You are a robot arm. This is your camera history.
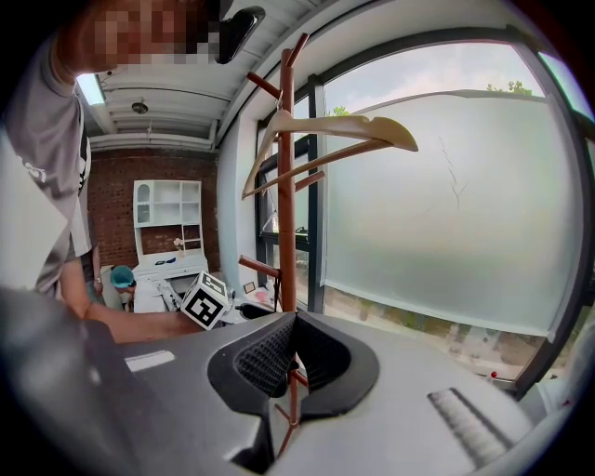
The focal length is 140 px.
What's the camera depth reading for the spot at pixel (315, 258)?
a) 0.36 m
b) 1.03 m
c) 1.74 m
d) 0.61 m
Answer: b)
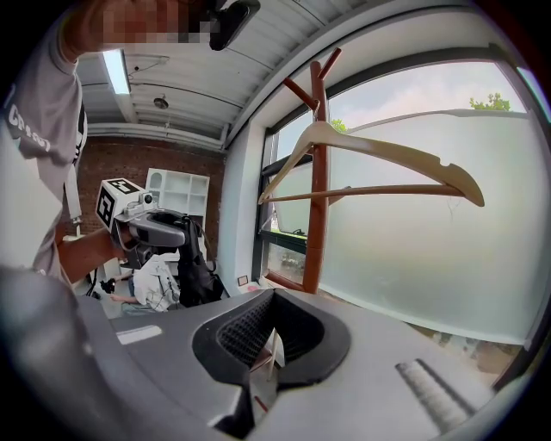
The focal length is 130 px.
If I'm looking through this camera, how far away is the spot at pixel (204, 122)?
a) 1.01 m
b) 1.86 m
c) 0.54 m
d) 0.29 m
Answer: b)
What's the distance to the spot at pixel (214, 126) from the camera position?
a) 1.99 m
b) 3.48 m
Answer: a)
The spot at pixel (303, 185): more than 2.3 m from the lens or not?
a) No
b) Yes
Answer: a)
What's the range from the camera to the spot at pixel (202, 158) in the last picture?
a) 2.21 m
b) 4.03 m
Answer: a)
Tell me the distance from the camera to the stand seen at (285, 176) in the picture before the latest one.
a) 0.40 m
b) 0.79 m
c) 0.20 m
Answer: c)
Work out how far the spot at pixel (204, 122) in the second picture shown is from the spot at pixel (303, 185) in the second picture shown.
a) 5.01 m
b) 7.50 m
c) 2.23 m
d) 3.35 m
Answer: c)
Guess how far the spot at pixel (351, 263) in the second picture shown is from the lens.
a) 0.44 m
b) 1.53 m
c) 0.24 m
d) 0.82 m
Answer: d)
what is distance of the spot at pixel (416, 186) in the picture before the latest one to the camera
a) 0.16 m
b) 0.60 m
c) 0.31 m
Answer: b)
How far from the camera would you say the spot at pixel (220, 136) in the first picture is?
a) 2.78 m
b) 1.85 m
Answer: b)
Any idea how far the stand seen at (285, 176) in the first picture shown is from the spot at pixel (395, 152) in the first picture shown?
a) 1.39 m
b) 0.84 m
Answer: b)
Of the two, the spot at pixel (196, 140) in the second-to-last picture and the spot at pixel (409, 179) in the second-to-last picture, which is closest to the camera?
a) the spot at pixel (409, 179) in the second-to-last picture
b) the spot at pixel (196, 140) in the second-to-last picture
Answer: a)
